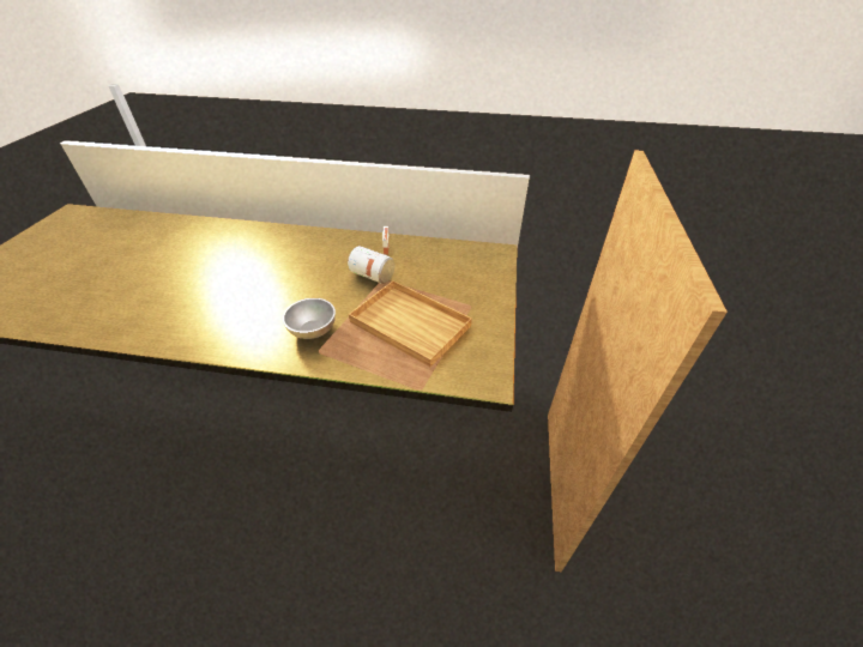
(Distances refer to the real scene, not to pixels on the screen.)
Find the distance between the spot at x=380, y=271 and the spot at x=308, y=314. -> 8in
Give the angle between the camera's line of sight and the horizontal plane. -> 43°
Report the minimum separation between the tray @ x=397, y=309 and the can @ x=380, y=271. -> 1in
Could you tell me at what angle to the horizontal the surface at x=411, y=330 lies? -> 0°
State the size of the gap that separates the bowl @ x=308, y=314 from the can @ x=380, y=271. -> 6in
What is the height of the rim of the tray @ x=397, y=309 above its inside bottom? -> 1in
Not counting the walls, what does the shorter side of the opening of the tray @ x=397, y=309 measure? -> 6in
